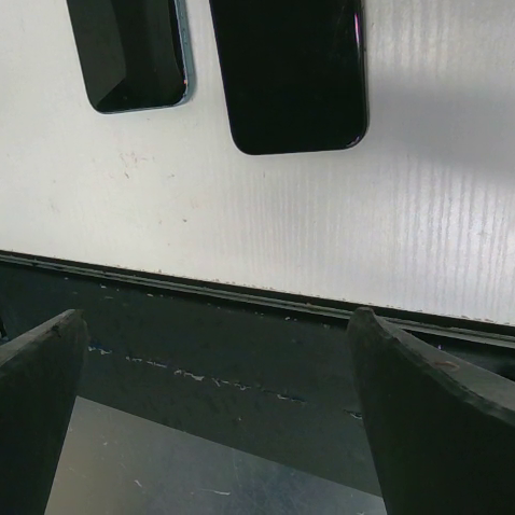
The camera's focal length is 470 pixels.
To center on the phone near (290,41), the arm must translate right.
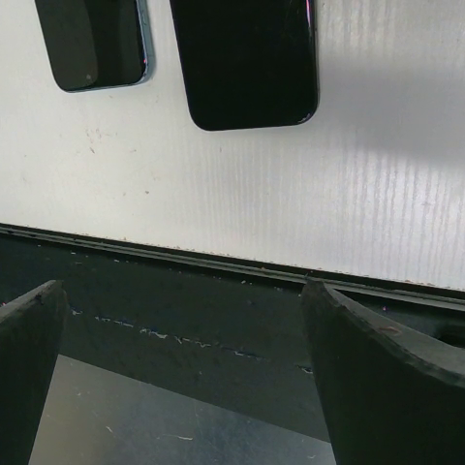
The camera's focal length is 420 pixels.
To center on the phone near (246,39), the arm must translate right.
